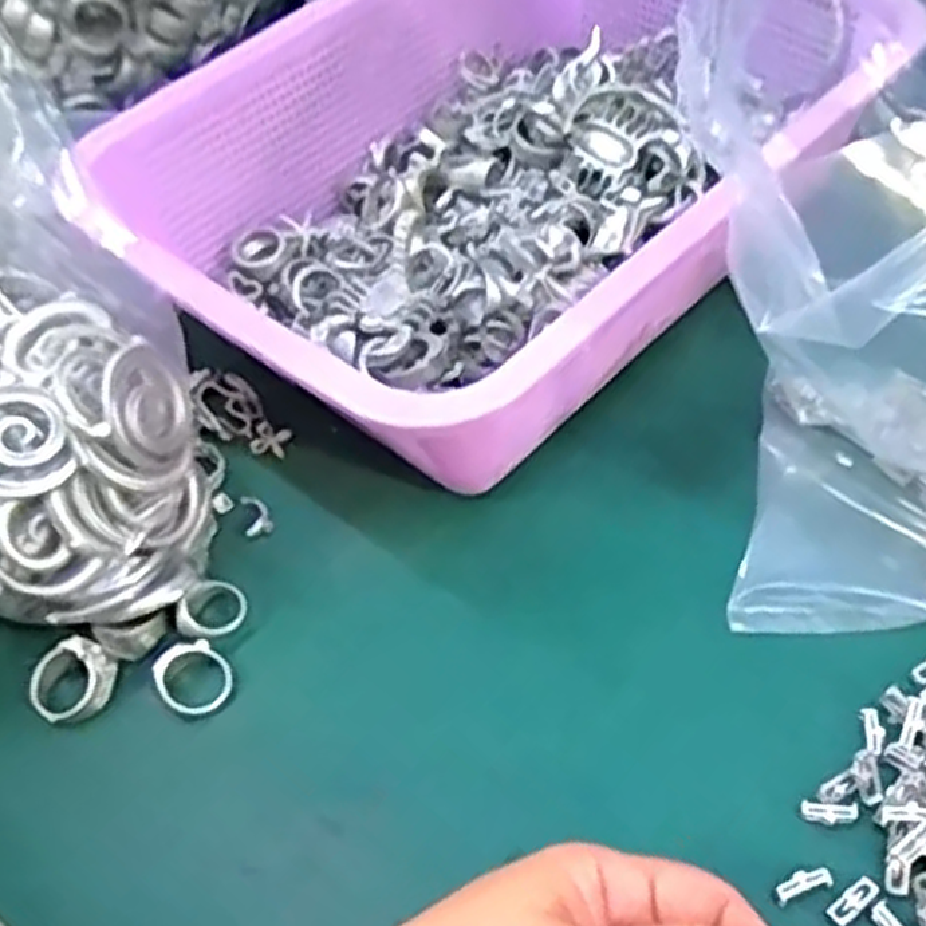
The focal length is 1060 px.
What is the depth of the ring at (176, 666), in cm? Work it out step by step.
Endpoints: (152, 679), (234, 679)
Physical size: about 2.8 cm
Size in the image = 234 - 152 = 82 px
Distance from the camera = focal length * physical size / size in the image = 1060 * 2.8 / 82 = 36.2 cm
